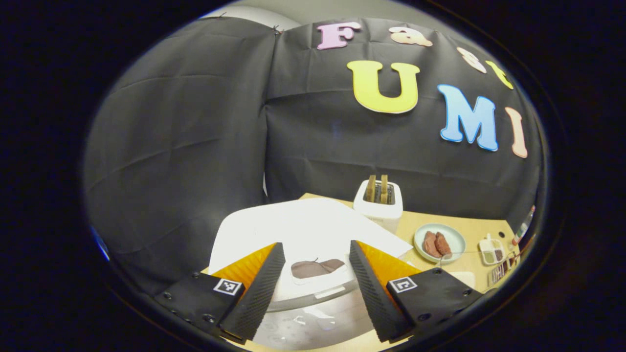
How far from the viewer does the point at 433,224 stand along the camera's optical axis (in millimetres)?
459

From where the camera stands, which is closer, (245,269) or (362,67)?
(245,269)

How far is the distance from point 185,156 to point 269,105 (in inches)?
22.69

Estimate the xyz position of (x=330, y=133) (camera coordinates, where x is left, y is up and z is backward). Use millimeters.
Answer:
(-75, 254, -729)

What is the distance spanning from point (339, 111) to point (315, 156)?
0.291 meters

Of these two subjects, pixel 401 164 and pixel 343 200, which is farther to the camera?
pixel 343 200

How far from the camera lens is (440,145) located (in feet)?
1.681

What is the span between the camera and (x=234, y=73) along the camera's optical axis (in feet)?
1.870

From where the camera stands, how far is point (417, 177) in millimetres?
614

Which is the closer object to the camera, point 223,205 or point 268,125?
point 223,205

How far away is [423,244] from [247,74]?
121.2 centimetres

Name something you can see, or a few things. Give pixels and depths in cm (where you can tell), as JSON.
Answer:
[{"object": "brown button panel", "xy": [318, 268]}, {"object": "white toaster", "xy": [379, 206], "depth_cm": 37.8}, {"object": "pale plate", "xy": [439, 242], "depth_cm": 35.1}, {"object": "white rice cooker", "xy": [293, 229]}]

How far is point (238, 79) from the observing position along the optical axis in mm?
607

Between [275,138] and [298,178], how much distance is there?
30.3 cm

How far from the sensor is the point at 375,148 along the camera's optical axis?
66.4cm

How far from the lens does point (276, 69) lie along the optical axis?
708 mm

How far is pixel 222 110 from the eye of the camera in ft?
1.989

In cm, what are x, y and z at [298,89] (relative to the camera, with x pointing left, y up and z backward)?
(8.8, 54.8, -70.6)
